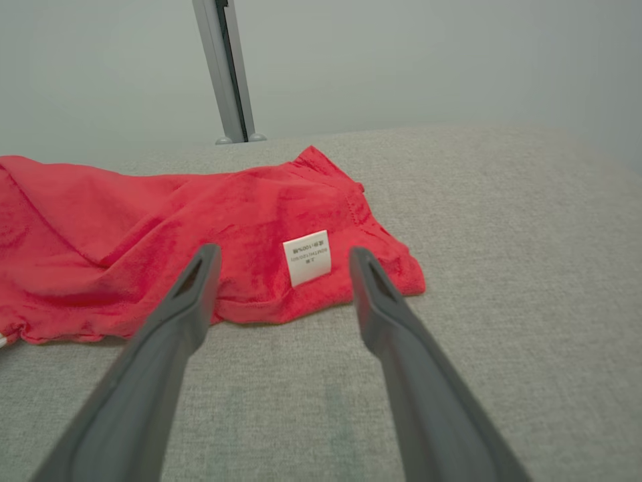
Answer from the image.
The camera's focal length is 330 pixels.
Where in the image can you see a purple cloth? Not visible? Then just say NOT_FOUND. NOT_FOUND
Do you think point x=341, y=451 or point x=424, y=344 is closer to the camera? Point x=424, y=344
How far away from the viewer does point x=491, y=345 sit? Around 18.2 centimetres
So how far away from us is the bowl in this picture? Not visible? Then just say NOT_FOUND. NOT_FOUND
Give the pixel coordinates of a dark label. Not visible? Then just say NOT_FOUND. NOT_FOUND
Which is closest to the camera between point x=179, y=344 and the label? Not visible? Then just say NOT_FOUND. Point x=179, y=344
